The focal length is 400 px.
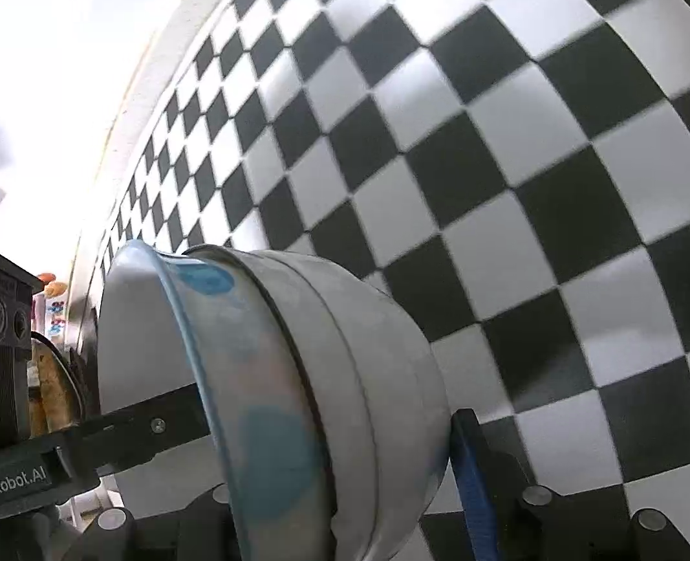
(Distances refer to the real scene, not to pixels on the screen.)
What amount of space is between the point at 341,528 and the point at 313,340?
4.3cm

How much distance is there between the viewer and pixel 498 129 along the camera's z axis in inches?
5.87

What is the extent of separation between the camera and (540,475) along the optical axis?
0.14 metres

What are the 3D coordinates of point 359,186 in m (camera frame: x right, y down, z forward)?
(0.007, -0.049, 0.203)

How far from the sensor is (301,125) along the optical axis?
0.23m

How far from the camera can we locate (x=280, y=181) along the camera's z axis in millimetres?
247

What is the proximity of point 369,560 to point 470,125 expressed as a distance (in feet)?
0.54

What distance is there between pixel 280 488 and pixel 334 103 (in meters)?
0.20

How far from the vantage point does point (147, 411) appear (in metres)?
0.12

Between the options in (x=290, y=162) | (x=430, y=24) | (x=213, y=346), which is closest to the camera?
(x=213, y=346)

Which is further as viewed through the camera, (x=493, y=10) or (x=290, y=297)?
(x=493, y=10)

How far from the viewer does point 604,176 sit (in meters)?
0.12

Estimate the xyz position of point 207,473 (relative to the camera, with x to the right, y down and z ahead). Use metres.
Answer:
(-0.054, 0.072, 0.133)

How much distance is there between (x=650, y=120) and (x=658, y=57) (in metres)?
0.03

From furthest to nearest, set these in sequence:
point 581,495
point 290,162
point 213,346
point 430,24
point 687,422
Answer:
point 290,162 > point 430,24 > point 581,495 > point 687,422 > point 213,346

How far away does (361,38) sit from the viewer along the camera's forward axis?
19.5cm

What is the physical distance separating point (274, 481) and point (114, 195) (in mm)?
580

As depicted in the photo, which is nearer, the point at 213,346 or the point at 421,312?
the point at 213,346

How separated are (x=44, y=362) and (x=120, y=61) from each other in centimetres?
58.2

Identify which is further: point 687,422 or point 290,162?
point 290,162

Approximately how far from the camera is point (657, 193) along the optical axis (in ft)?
0.35

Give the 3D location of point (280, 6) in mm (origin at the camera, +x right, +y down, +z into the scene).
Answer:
(-52, -203, 243)

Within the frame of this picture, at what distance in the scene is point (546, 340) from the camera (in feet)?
0.46
